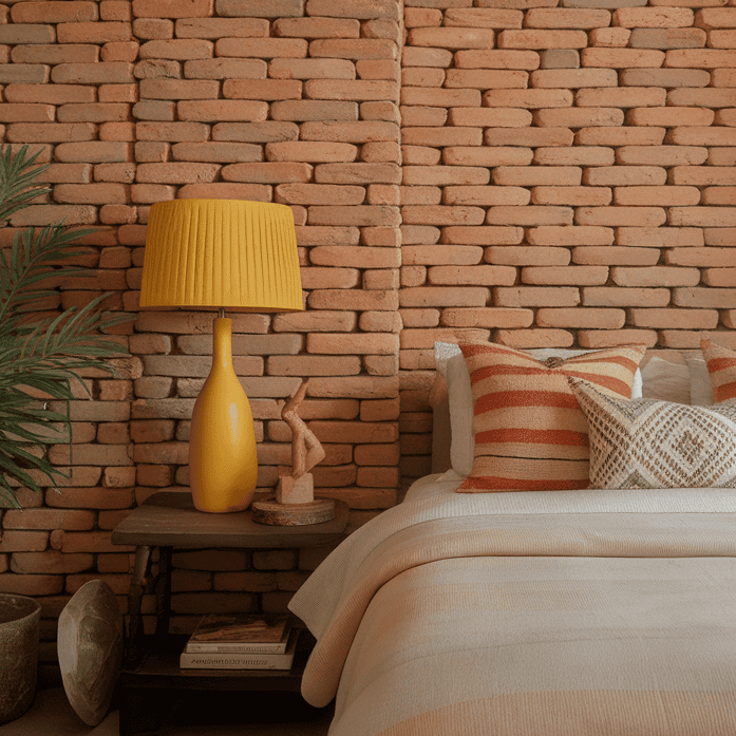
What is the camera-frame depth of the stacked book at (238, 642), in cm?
238.1
